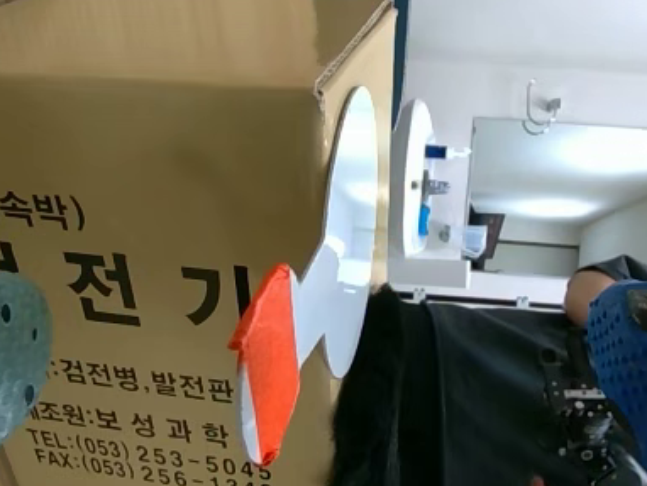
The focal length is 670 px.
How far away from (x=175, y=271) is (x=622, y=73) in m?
2.778

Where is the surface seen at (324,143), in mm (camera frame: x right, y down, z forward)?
(0, -18, 124)

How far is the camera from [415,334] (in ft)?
3.820

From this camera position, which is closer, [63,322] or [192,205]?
[192,205]

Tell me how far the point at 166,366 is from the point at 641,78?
278.3 cm

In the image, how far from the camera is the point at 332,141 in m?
0.131

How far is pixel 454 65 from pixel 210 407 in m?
2.713

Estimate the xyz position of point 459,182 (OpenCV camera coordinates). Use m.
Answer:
(0.550, -0.243, 2.659)

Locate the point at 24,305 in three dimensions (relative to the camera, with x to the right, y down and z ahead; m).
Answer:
(-0.045, 0.010, 0.103)

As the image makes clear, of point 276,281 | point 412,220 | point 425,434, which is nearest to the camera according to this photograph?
point 276,281

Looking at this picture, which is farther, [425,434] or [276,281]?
[425,434]

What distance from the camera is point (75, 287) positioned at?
0.493 feet

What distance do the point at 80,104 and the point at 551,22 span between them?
2409mm

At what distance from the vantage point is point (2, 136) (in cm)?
13.6

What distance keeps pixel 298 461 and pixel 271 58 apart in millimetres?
93

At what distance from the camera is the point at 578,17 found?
2.210 meters

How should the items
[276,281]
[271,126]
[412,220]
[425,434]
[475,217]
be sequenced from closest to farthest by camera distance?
[276,281] < [271,126] < [425,434] < [412,220] < [475,217]

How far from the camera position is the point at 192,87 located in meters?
0.122

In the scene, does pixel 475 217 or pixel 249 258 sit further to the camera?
pixel 475 217

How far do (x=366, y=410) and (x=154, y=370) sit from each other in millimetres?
53

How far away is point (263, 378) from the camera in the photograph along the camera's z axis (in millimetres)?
87

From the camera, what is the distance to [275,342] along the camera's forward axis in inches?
3.58

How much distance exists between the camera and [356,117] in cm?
14.4
